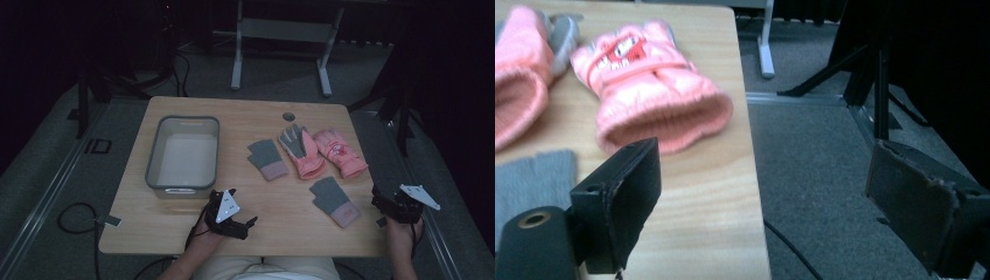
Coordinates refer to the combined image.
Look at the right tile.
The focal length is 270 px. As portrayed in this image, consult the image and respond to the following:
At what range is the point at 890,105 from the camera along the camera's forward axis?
4.249ft

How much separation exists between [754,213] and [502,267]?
140 millimetres

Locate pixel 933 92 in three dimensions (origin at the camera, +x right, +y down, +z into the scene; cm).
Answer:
(76.1, -19.2, 106.6)

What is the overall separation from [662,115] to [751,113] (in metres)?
1.028

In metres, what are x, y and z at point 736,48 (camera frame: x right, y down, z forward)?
(-0.007, -0.122, 0.350)

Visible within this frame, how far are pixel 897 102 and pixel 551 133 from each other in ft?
4.607

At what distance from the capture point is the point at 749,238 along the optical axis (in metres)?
0.161

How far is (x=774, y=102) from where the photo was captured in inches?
50.31

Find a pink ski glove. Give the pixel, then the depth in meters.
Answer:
[653, 87], 0.178 meters

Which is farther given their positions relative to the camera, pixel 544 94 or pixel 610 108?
pixel 544 94

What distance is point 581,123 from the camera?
8.70 inches

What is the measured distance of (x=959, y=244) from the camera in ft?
0.206

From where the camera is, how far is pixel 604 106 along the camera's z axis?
0.177 m

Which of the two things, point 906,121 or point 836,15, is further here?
point 836,15

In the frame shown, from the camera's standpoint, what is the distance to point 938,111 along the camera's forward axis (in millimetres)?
1053

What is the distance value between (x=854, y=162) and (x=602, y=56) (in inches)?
39.08

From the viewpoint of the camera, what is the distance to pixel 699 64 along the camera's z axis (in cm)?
31.0

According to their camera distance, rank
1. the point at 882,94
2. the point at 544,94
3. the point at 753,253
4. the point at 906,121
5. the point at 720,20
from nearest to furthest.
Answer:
the point at 753,253
the point at 544,94
the point at 720,20
the point at 882,94
the point at 906,121
